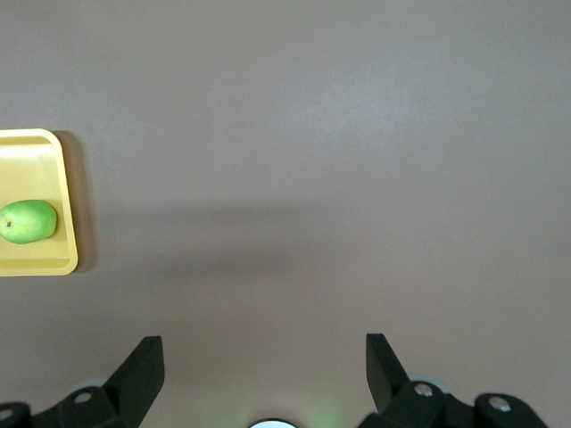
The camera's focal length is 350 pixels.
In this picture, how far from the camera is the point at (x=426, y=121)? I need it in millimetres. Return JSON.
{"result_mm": 567}
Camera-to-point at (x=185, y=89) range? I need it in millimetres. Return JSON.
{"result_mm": 582}
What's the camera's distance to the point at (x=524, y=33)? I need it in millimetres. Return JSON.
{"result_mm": 531}
